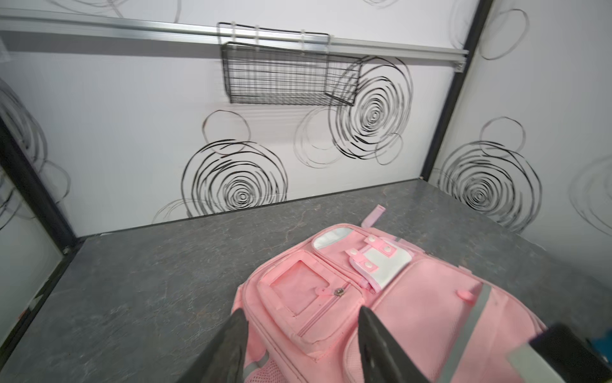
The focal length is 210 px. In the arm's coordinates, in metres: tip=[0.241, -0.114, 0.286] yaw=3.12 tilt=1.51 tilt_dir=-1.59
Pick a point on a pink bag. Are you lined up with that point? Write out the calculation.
Pink bag: at (455, 322)
Spot straight below the gripper: below the image
Gap right in the image ≈ 0.196 m
Gap up in the image ≈ 0.096 m
Image right, in the arm's axes = (cos(yaw), sin(yaw)) = (cos(3.12), sin(3.12)) = (-1.000, 0.022)
Image up, in the arm's axes = (-sin(yaw), cos(yaw)) = (-0.022, -1.000)
Move = gap right × image right + gap up × image up = 0.196 × (-1.000, 0.022) + 0.096 × (-0.022, -1.000) = (-0.198, -0.092) m
Target = tip + move = (0.241, -0.114) + (-0.198, -0.092) = (0.043, -0.206) m
Distance to move = √((-0.198)² + (-0.092)²) = 0.218 m
Lined up (within 0.02 m)? 0.218 ≥ 0.02, so no
